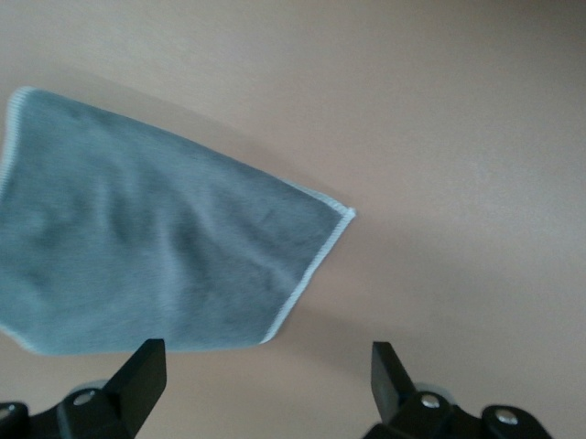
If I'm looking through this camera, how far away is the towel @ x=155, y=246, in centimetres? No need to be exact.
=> It's 28 centimetres away.
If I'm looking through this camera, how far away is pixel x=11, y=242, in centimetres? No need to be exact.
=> It's 27 centimetres away.
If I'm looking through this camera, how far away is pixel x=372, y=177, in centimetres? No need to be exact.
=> It's 27 centimetres away.
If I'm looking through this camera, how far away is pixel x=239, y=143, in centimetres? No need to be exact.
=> It's 26 centimetres away.
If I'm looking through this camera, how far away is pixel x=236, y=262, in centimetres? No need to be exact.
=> It's 28 centimetres away.
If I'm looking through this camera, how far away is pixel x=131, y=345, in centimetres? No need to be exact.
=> It's 29 centimetres away.
